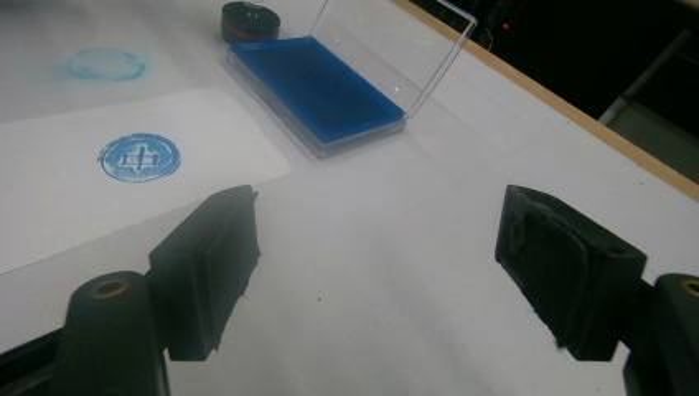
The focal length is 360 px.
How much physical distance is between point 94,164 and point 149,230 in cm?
5.8

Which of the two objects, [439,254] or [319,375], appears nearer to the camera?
[319,375]

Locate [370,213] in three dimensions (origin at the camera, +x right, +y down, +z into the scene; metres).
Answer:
(0.013, 0.010, 0.226)

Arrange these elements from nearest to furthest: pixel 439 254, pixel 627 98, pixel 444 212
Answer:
pixel 439 254, pixel 444 212, pixel 627 98

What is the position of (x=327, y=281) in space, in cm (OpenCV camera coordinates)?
(-1.1, 4.3, 18.6)

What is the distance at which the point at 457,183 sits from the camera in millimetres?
268

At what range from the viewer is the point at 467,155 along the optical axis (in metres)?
0.298

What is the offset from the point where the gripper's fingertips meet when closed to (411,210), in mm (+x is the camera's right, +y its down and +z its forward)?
(32, 2, 125)

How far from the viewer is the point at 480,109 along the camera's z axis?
0.360 m

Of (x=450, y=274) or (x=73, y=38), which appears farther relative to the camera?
(x=73, y=38)

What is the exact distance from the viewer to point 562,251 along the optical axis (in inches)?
2.98

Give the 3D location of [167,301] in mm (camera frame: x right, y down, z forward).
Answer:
(-34, 19, 66)

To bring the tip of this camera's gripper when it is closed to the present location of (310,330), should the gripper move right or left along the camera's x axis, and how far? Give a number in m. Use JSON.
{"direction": "left", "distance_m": 0.027}

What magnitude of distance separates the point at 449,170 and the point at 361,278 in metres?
0.127

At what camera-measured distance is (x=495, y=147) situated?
31.7cm

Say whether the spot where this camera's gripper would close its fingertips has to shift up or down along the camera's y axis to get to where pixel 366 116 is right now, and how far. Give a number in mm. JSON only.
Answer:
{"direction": "up", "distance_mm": 69}

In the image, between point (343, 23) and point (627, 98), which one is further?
point (627, 98)

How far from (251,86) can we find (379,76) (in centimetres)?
13.2

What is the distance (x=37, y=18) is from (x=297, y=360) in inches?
13.06

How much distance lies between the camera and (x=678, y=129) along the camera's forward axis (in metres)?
1.325

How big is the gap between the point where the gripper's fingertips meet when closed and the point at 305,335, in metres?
0.082

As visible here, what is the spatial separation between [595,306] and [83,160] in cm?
24.1

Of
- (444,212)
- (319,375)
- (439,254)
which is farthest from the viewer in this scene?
(444,212)

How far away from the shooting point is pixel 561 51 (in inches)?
62.12

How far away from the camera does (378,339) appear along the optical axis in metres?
0.172

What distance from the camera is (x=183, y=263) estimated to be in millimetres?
64

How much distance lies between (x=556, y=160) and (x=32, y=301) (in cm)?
37.7
